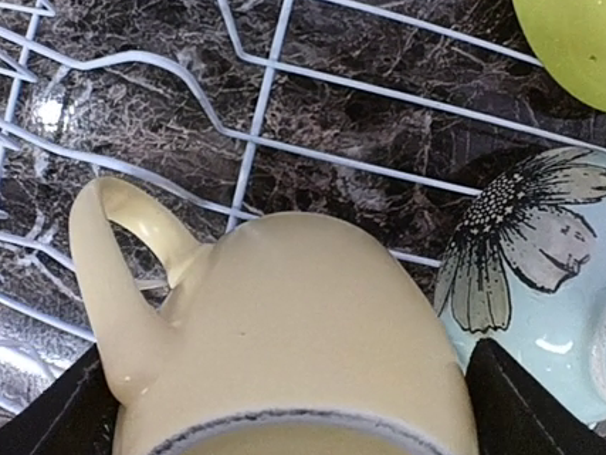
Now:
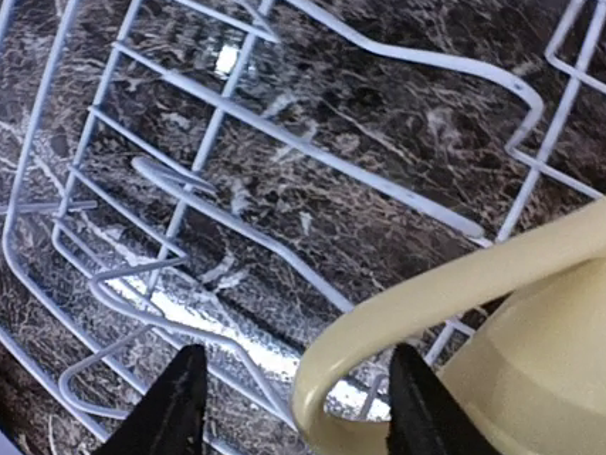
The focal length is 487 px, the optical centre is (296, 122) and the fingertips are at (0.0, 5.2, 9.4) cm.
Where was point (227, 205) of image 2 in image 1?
[31, 169]
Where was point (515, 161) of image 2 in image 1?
[254, 74]
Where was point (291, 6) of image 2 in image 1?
out of view
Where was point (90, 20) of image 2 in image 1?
out of view
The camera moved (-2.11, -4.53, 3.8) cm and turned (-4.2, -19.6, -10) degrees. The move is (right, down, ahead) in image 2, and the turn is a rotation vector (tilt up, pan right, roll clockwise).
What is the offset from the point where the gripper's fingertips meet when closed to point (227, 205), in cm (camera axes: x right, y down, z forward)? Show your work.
Match in image 1: (31, 169)
Lens distortion: noticeable, but triangulation still works here
Corrected for the turn = (31, 169) rotated by (4.2, 19.6, 10) degrees = (218, 102)
Shift in y = 102 - 205 = -103 px
Pixels from centre = 102 - 122 = -20 px
Depth = (focal length * move down - pixels from centre * move ahead) / shift = (487 * (-4.53) - (-20) * 3.8) / (-103) = (-2206.11 - (-76)) / (-103) = -2130.11 / (-103) = 20.7 cm
Right of the camera = (x - centre x) * depth / focal length = (227 - 296) * 20.7 / 487 = -2.9 cm
Down from the camera = (y - centre y) * depth / focal length = (205 - 122) * 20.7 / 487 = 3.5 cm
From the fingertips = (right, down, depth) - fingertips = (-2.9, 3.5, 20.7) - (0.0, 5.2, 9.4) = (-2.9, -1.7, 11.3) cm
Between the fingers? no
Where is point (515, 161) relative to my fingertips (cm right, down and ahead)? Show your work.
Match in image 1: (254, 74)
Lens distortion: noticeable, but triangulation still works here
Corrected for the turn = (254, 74) rotated by (4.2, 19.6, 10) degrees = (436, 43)
Shift in y = 43 - 161 = -118 px
Pixels from centre = 43 - 122 = -79 px
Depth = (focal length * move down - pixels from centre * move ahead) / shift = (487 * (-4.53) - (-79) * 3.8) / (-118) = (-2206.11 - (-300.2)) / (-118) = -1905.91 / (-118) = 16.2 cm
Right of the camera ~ 7.9 cm
Down from the camera ~ 1.4 cm
From the fingertips = (right, down, depth) - fingertips = (7.9, 1.4, 16.2) - (0.0, 5.2, 9.4) = (7.9, -3.8, 6.8) cm
Between the fingers? no
